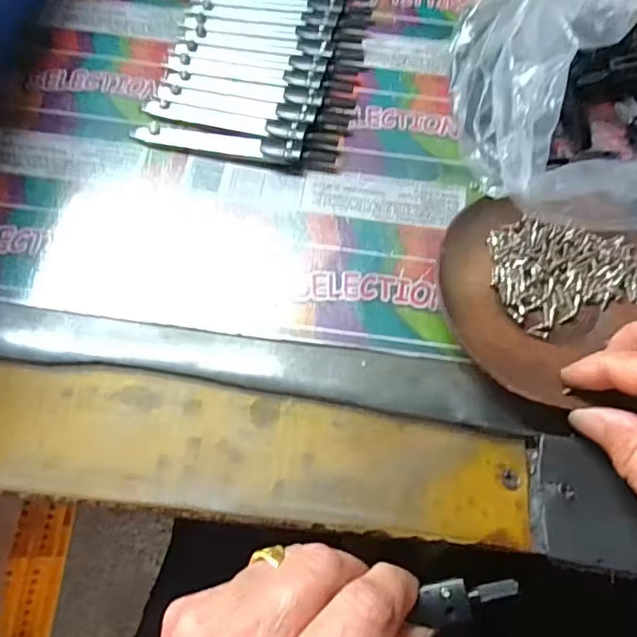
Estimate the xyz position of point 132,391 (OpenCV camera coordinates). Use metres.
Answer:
(-0.084, 0.033, 0.240)

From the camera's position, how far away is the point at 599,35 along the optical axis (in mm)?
285

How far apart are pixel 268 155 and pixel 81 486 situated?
0.185 meters

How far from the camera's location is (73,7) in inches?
13.26

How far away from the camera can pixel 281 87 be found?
306 millimetres

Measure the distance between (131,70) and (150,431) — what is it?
8.71 inches

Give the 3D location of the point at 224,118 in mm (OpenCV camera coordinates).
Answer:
(-54, -114, 299)

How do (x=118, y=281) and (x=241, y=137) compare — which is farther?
(x=241, y=137)

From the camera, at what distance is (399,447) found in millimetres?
230

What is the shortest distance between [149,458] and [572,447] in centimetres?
18.0

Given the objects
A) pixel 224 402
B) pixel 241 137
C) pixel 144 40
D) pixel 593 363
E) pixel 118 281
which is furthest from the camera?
pixel 144 40

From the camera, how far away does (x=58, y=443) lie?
229 millimetres

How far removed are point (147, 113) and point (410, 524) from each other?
258 millimetres

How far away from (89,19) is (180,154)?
0.414ft

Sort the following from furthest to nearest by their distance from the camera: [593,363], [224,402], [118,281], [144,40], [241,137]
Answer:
[144,40] → [241,137] → [118,281] → [224,402] → [593,363]

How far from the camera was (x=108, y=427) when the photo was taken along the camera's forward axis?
0.765 feet

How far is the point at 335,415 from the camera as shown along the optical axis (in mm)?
235

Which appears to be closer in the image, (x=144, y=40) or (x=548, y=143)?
(x=548, y=143)

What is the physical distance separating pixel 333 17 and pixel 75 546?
0.793 metres

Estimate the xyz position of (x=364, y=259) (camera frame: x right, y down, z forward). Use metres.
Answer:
(0.024, -0.030, 0.269)

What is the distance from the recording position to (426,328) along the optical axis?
25.2 cm

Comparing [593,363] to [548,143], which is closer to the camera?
[593,363]

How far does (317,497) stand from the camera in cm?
22.2
